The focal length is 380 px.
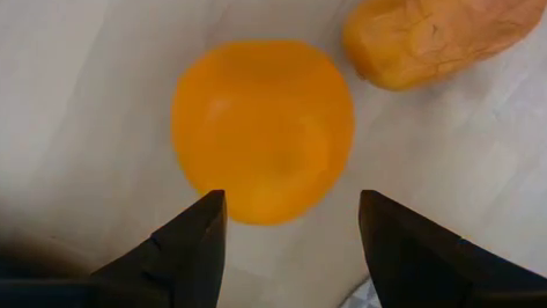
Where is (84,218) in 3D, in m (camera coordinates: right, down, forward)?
(-0.101, 0.034, 0.196)

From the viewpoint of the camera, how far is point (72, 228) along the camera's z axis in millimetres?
196

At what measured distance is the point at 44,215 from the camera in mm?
191

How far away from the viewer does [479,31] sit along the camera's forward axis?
158mm

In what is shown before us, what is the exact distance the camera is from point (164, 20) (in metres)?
0.17

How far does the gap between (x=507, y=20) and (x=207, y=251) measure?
15.5 cm

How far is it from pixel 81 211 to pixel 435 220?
0.21 m

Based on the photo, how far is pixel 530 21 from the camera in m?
0.16

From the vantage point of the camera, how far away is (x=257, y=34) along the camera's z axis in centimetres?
18.1

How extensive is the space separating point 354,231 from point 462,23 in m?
0.13

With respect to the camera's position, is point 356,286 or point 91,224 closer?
point 91,224

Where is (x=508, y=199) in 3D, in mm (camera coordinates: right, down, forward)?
(150, 29, 247)

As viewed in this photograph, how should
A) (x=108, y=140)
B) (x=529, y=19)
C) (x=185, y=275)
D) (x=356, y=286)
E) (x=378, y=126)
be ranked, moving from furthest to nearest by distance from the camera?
(x=356, y=286), (x=378, y=126), (x=108, y=140), (x=529, y=19), (x=185, y=275)

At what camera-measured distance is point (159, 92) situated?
0.18 m

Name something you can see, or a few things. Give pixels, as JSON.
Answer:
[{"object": "fruit", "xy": [261, 126]}]

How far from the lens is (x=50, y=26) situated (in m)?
0.16

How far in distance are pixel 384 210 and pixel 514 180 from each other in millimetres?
195

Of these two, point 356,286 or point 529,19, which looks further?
point 356,286
